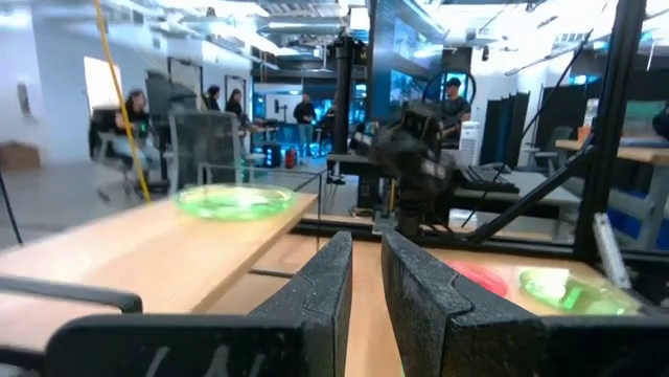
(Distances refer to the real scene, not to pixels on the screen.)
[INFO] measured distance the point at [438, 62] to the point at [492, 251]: 1048 mm
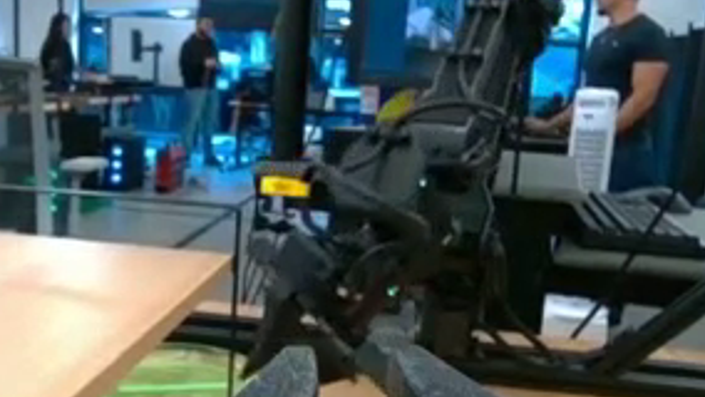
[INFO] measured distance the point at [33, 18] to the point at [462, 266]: 4975 mm
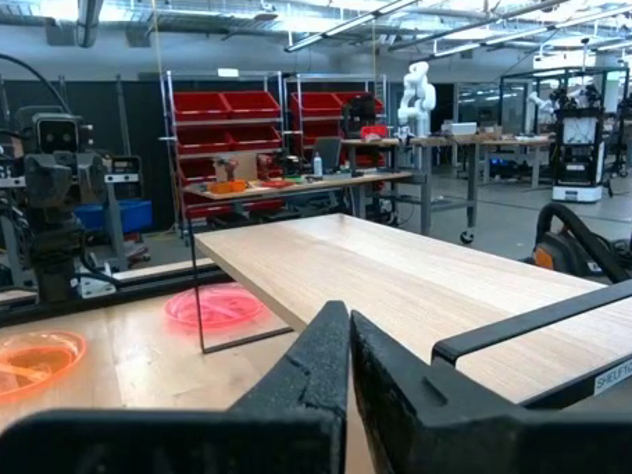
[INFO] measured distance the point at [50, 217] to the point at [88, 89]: 3538 mm
